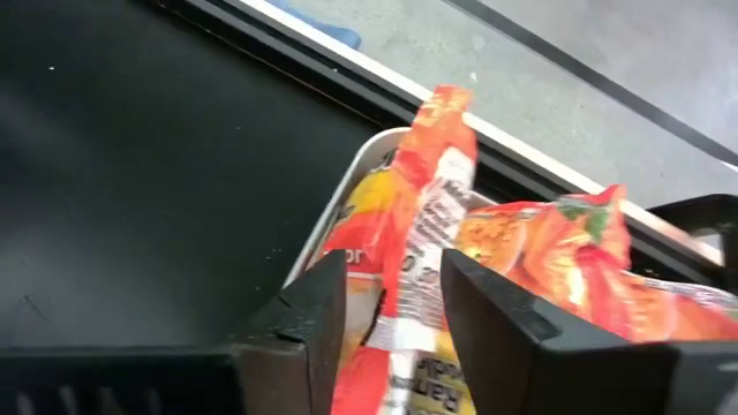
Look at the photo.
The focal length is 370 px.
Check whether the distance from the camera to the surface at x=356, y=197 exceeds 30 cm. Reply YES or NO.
NO
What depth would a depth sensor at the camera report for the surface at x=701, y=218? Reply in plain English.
Around 27 cm.
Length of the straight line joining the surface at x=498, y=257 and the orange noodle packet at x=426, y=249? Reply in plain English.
Straight line: 4 cm.
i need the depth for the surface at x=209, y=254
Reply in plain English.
Approximately 21 cm.
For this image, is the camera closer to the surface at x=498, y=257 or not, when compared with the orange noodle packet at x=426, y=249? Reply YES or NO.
NO
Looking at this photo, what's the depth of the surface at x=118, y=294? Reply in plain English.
Somewhere near 20 cm.
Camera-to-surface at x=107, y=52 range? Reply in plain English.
Roughly 23 cm from the viewpoint.
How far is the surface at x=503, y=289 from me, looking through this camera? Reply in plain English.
I'd estimate 8 cm.
